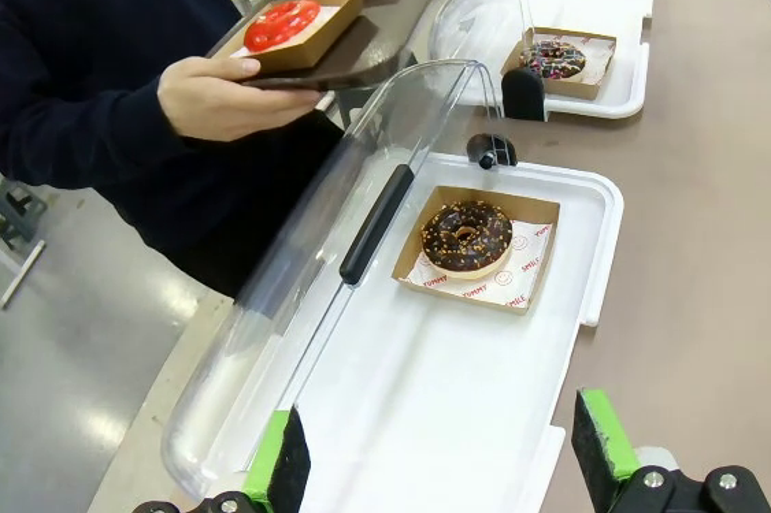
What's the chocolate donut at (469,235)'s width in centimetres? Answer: 8.9
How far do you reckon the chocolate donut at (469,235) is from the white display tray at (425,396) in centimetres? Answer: 16.5
